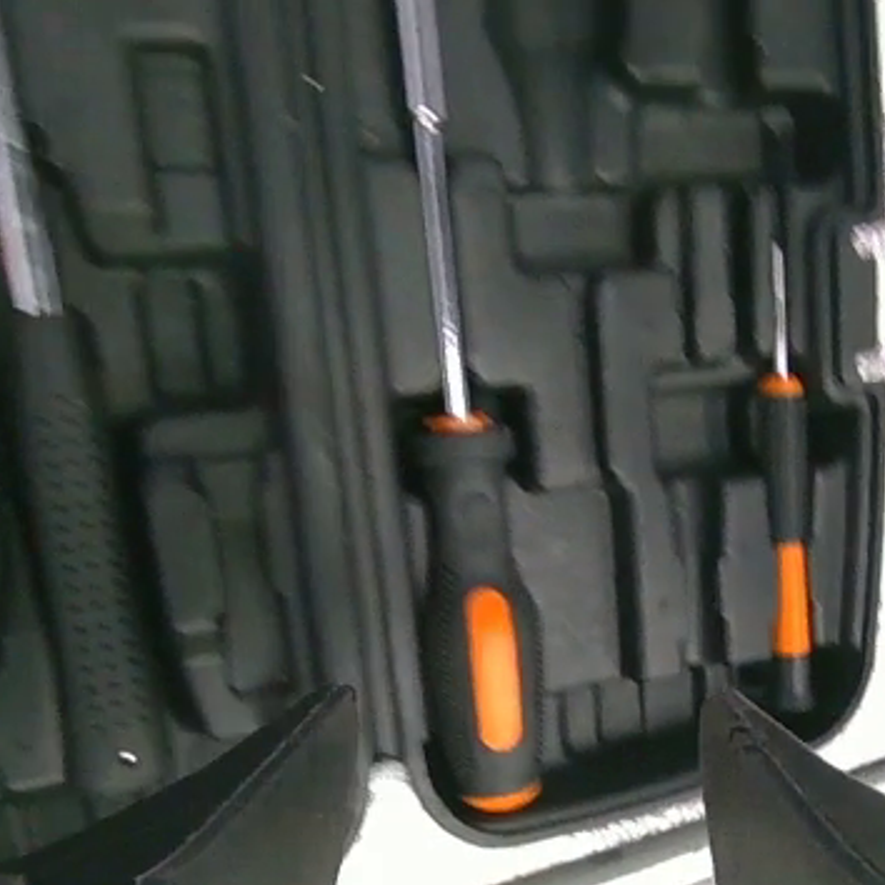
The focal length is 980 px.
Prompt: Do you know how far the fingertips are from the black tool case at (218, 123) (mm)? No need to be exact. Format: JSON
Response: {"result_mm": 137}

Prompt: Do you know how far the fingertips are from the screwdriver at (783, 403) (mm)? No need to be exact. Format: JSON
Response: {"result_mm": 149}

